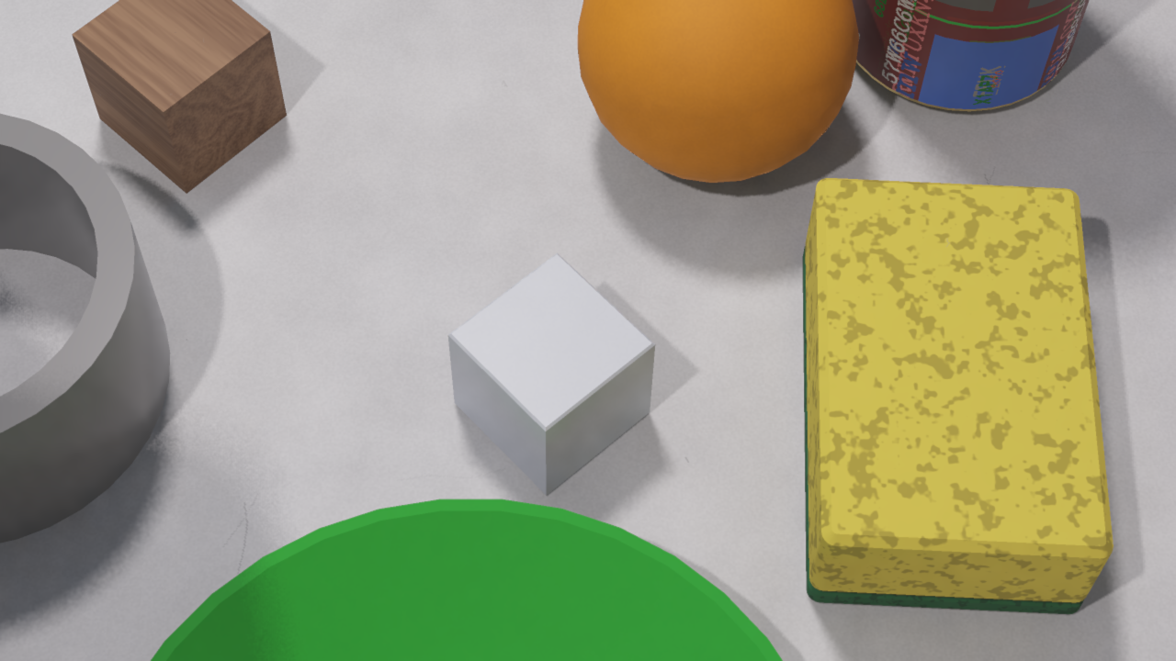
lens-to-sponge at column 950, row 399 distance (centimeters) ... 45.1
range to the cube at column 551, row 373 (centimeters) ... 45.4
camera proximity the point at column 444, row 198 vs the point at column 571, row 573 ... point at column 571, row 573
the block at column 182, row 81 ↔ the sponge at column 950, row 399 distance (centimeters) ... 20.4
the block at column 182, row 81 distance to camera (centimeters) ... 49.4
